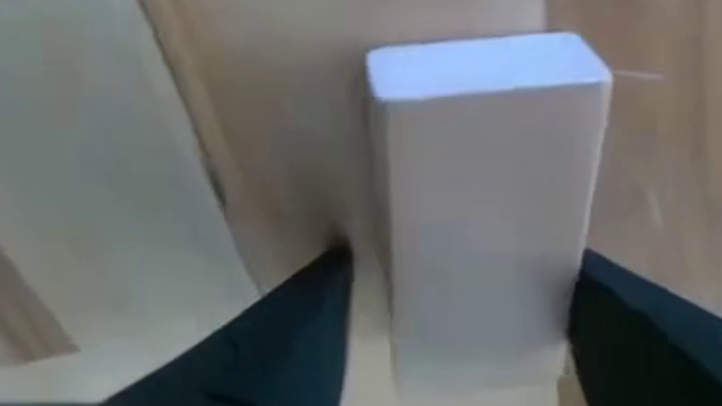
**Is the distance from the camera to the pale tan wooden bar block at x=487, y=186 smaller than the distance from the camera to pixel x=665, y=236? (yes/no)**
yes

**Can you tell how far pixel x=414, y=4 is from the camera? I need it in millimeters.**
80 mm

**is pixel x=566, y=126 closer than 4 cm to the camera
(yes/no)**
no

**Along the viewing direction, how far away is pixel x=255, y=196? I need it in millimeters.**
99 mm

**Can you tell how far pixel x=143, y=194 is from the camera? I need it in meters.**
0.097 m

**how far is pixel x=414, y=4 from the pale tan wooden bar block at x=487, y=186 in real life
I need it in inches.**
1.0 in

